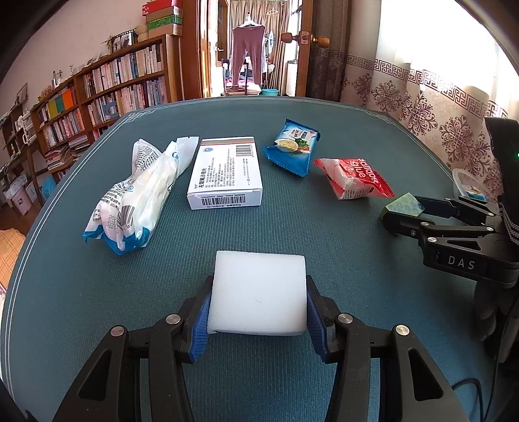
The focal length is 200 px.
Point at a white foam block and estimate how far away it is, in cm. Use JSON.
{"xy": [258, 295], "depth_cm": 9.7}
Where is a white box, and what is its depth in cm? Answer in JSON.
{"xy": [226, 178], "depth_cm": 16.8}
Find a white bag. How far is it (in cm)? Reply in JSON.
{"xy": [125, 217], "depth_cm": 11.0}
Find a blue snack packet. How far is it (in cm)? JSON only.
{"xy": [296, 141], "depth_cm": 21.9}
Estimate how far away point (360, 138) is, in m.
0.295
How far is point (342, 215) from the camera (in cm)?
17.4
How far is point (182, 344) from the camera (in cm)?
6.5
